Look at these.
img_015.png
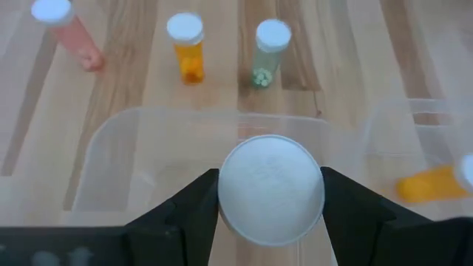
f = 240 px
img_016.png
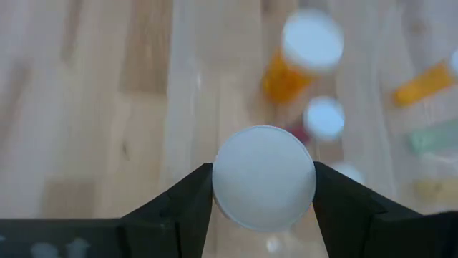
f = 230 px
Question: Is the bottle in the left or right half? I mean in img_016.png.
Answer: right

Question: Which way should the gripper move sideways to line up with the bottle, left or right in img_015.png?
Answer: left

